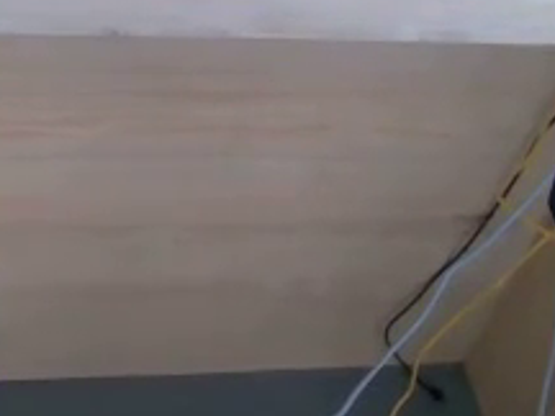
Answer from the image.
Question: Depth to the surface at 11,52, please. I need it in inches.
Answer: ~30.2 in

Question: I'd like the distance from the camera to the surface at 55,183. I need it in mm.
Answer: ~889 mm

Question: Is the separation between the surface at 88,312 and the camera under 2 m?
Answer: yes

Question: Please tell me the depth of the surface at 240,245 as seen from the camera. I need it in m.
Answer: ~1.026 m

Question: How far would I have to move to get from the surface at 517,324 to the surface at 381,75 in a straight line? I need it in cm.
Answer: ~46.0 cm

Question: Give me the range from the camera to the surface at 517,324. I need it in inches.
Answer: ~46.1 in

